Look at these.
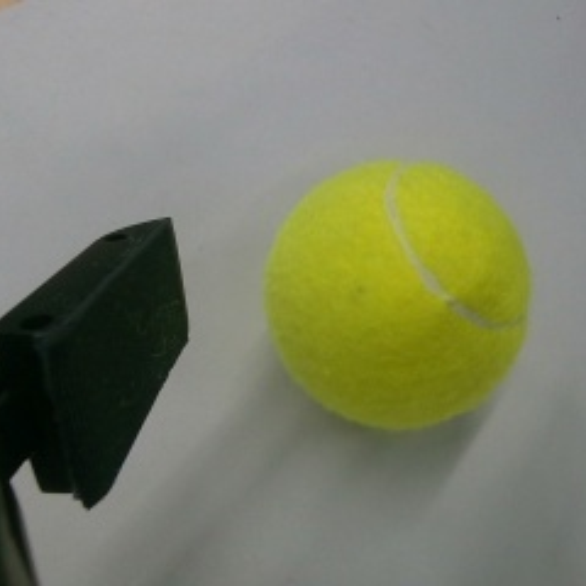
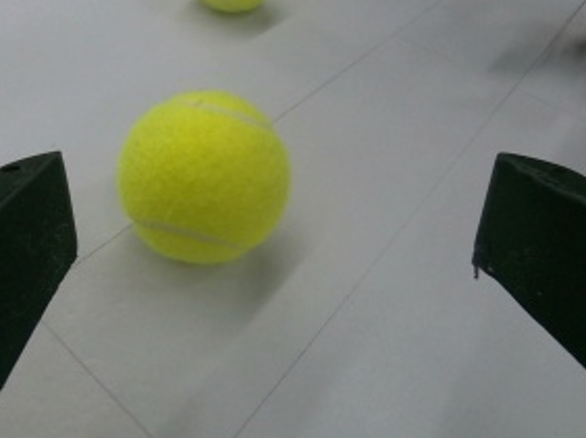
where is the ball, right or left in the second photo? Left
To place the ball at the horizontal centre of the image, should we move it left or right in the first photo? Left
